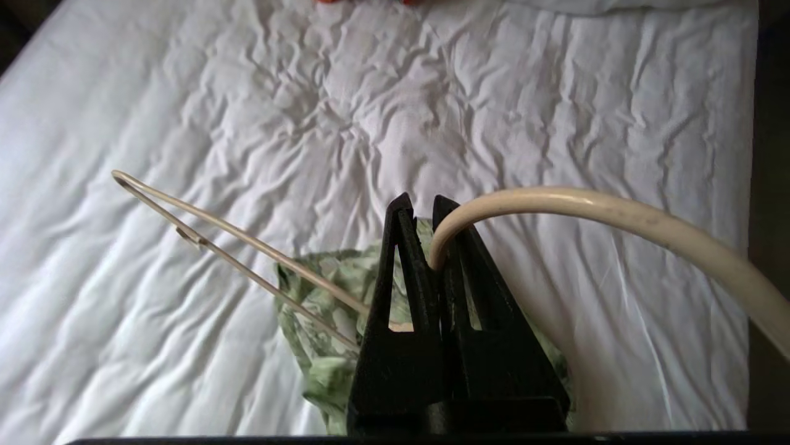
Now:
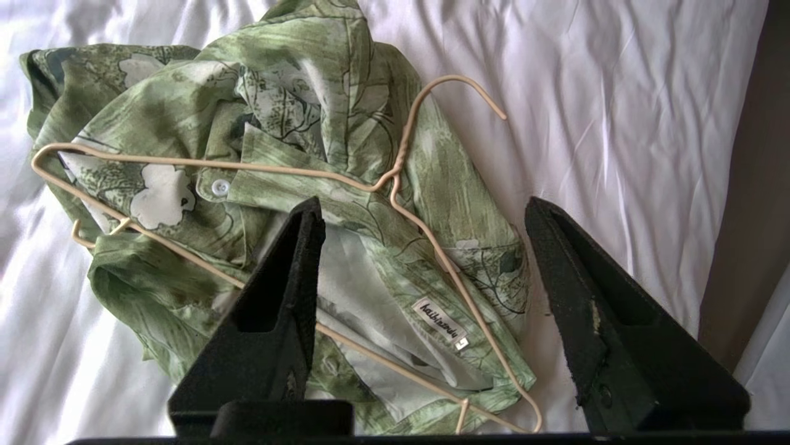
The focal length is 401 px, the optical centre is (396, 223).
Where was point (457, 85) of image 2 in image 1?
[508, 252]
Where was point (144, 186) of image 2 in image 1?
[335, 327]
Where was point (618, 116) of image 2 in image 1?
[629, 260]
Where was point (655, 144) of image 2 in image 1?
[665, 277]
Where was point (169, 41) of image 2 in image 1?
[341, 245]
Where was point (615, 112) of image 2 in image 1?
[627, 258]
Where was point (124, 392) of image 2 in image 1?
out of view
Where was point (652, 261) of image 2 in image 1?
[681, 370]
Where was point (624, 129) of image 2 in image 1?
[637, 269]
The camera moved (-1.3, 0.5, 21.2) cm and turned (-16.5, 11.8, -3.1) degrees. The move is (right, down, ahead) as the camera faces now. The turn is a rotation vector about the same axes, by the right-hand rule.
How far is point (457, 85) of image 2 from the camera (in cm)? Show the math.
In image 1: (508, 252)
Lens distortion: small
Corrected for the turn = (508, 252) rotated by (16.5, -11.8, 3.1) degrees = (425, 140)
Parallax in y = 140 − 85 = 55 px
Pixels from centre = 140 − 223 = -83 px
Depth = (focal length × move down − pixels from centre × move ahead) ÷ parallax = (401 × 0.5 − (-83) × 21.2) ÷ 55 = (200.5 − (-1759.6)) ÷ 55 = 1960.1 ÷ 55 = 35.6 cm
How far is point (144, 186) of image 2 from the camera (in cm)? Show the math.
In image 1: (335, 327)
Lens distortion: small
Corrected for the turn = (335, 327) rotated by (16.5, -11.8, 3.1) degrees = (247, 206)
Parallax in x = 247 − 144 = 103 px
Pixels from centre = 247 − 396 = -149 px
Depth = (focal length × move right − pixels from centre × move ahead) ÷ parallax = (401 × (-1.3) − (-149) × 21.2) ÷ 103 = (-521.3 − (-3158.8)) ÷ 103 = 2637.5 ÷ 103 = 25.6 cm
